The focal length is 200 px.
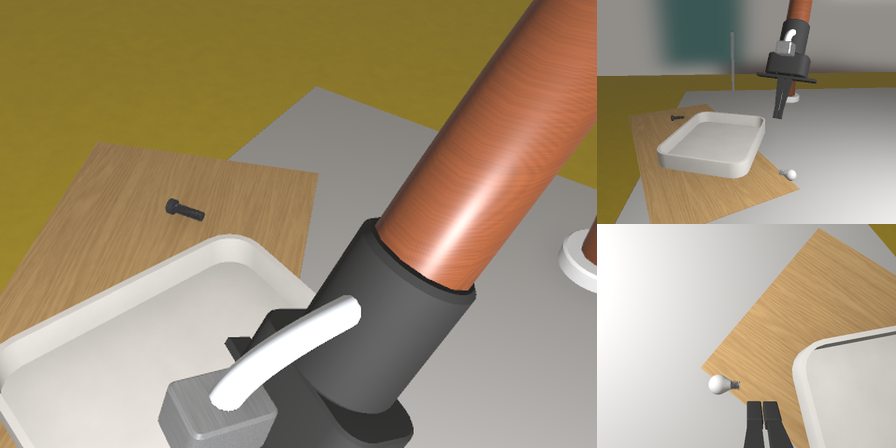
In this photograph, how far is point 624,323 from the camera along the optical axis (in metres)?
0.28

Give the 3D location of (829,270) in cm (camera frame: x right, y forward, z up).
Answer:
(13.0, 30.9, 10.3)

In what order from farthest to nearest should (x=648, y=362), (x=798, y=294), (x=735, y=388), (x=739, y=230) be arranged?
(x=739, y=230) > (x=798, y=294) > (x=648, y=362) > (x=735, y=388)

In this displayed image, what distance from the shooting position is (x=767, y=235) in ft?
1.07

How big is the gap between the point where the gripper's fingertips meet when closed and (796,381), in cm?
13.3

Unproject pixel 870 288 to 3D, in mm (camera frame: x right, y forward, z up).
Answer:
(189, 302, 73)

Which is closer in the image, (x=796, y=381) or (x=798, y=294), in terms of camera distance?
(x=796, y=381)

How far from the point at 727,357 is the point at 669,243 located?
20.8 centimetres

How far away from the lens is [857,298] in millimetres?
297

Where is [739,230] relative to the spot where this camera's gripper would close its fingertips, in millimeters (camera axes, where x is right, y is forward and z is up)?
(-21, 200, 220)

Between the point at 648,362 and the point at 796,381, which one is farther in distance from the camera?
the point at 648,362

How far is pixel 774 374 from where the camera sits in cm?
26.6

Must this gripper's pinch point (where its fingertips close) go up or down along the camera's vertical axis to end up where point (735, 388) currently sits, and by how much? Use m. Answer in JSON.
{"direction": "down", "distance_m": 0.020}

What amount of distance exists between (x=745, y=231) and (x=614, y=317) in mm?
242

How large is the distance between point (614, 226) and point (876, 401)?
18.65 inches

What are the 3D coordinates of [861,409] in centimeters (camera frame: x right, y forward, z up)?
(14.8, 25.4, -9.5)

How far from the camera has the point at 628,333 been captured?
279 millimetres

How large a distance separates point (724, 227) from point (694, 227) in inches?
1.90

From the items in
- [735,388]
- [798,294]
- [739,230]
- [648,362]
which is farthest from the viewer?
[739,230]

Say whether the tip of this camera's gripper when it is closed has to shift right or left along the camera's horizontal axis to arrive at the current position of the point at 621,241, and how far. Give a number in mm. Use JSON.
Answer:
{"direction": "left", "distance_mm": 212}

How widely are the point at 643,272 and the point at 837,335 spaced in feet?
1.00

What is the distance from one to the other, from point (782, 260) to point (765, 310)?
91 mm

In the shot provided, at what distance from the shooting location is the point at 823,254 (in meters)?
0.32

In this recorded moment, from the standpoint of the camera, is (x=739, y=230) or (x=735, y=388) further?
(x=739, y=230)

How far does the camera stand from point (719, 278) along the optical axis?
30.4cm

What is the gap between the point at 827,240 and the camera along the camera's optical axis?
324mm

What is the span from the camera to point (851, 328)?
285mm
